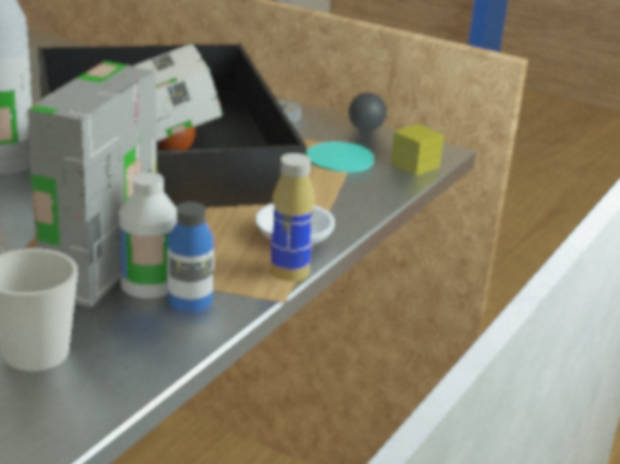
range to point (507, 79)	5.3 ft
farther from camera (point (297, 142) vs point (199, 307))	point (297, 142)
point (550, 305) z distance from camera	3.3 ft
less depth (point (107, 255) vs point (355, 105))	point (107, 255)
sensor-to-point (483, 158) distance	5.5 ft
point (297, 142) → point (550, 305) length	1.5 ft
